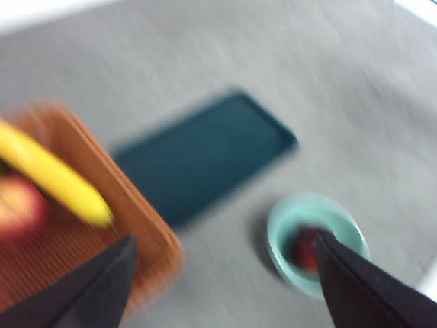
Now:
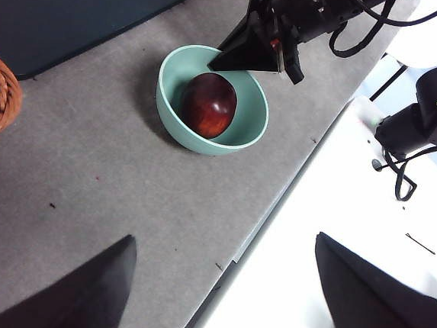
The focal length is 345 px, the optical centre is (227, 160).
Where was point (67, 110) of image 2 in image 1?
[208, 252]
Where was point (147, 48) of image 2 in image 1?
[264, 194]
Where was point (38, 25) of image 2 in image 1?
[190, 189]
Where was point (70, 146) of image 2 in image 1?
[210, 282]
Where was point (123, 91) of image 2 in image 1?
[246, 233]
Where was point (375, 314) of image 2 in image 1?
on the gripper
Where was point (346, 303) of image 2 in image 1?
on the gripper
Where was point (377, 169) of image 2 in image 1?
out of view
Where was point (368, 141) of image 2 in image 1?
out of view
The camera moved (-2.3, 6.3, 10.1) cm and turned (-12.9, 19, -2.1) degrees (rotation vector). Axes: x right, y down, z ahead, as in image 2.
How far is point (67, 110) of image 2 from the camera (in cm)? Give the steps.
Same point in image 1: (208, 252)
Lens distortion: small
Without the rotation = (208, 252) rotated by (12.9, -19, 2.1) degrees = (87, 173)
Parallax in y = 173 - 110 = 63 px
Pixels from centre = 173 - 160 = 13 px
Depth = (focal length * move down - pixels from centre * move ahead) / parallax = (345 * 6.3 - 13 * 10.1) / 63 = (2173.5 - 131.3) / 63 = 2042.2 / 63 = 32.4 cm
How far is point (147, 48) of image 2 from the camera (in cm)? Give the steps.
Same point in image 1: (264, 194)
Lens distortion: small
Without the rotation = (264, 194) rotated by (12.9, -19, 2.1) degrees = (148, 114)
Parallax in y = 114 - 48 = 66 px
Pixels from centre = 114 - 160 = -46 px
Depth = (focal length * move down - pixels from centre * move ahead) / parallax = (345 * 6.3 - (-46) * 10.1) / 66 = (2173.5 - (-464.6)) / 66 = 2638.1 / 66 = 40.0 cm
